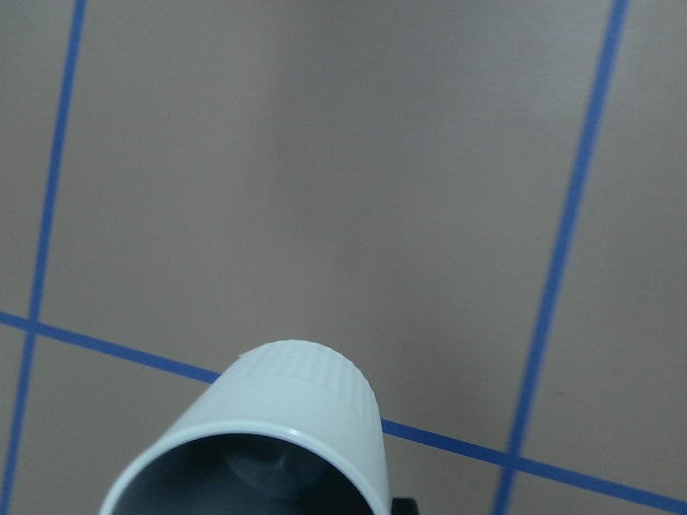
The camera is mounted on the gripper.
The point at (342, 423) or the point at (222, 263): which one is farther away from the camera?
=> That's the point at (222, 263).
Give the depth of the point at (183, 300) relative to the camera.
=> 39.1 centimetres from the camera.
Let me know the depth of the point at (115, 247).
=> I'd estimate 39.8 centimetres.
